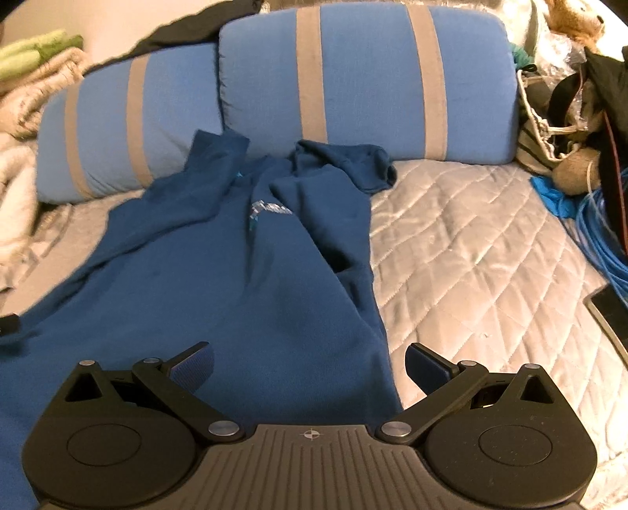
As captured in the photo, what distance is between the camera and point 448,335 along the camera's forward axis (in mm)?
236

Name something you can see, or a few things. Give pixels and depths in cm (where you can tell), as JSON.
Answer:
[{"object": "teddy bear", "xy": [573, 15]}, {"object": "dark blue hoodie", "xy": [235, 294], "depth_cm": 29.7}, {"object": "hood", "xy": [345, 164], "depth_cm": 41.6}, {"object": "phone", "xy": [610, 314]}]

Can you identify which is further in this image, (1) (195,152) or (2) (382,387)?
(1) (195,152)

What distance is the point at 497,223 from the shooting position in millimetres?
342

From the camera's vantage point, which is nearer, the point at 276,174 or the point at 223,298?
the point at 223,298

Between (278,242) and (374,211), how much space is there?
0.544 feet

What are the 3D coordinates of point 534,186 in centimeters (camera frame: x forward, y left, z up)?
(39.6, -39.9, 15.6)

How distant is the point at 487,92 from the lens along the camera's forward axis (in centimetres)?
38.6

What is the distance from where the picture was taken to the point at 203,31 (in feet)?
1.41

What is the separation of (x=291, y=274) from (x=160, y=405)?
0.19 metres

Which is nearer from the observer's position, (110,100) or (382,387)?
(382,387)

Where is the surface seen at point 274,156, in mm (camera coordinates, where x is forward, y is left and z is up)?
(521, 68, 221)

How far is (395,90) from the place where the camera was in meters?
0.42

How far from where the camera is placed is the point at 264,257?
29.1 centimetres

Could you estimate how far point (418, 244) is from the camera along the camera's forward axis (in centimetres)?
33.4

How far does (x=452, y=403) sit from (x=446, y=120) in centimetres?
51.9

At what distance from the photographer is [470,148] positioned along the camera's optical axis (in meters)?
0.45

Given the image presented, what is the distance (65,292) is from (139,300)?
0.15 metres
